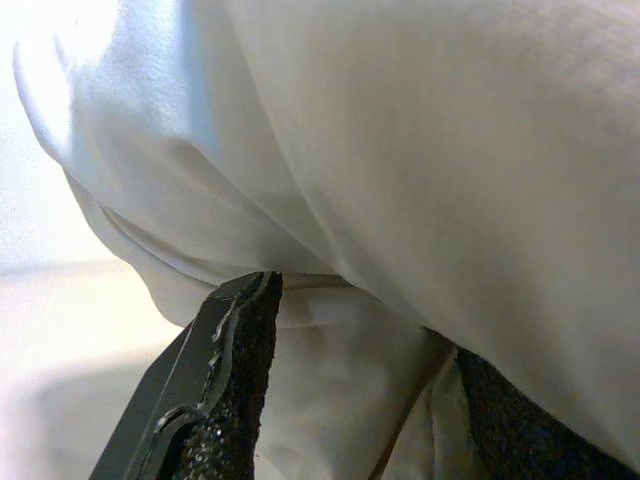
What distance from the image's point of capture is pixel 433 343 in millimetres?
101

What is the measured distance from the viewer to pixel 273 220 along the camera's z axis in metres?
0.088

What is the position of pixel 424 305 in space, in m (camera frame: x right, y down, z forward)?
(0.017, 0.011, 0.069)

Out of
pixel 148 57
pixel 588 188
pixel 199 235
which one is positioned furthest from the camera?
pixel 199 235

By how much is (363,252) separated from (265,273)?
3.1 centimetres

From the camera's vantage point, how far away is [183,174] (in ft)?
0.290

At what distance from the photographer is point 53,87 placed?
10.7 cm

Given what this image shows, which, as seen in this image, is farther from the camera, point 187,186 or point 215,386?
point 187,186

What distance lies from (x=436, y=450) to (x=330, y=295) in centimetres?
4.4

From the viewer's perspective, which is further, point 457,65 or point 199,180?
point 199,180

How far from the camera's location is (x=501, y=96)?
60 mm

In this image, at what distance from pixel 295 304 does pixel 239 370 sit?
0.127ft

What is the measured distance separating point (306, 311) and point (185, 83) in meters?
0.063

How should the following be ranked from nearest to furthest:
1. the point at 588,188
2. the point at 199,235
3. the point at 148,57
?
1. the point at 588,188
2. the point at 148,57
3. the point at 199,235

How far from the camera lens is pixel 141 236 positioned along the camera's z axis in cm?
12.0

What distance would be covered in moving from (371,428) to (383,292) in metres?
0.050

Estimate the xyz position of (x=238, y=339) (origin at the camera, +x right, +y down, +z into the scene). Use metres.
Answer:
(-0.016, 0.018, 0.075)

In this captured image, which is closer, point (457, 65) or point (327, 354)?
point (457, 65)

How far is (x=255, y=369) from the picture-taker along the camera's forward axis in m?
0.084

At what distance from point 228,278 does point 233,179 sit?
39 mm

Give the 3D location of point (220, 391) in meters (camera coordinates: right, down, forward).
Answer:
(-0.017, 0.025, 0.066)

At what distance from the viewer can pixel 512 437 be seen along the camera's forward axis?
6.9 centimetres

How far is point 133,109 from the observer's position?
83 millimetres
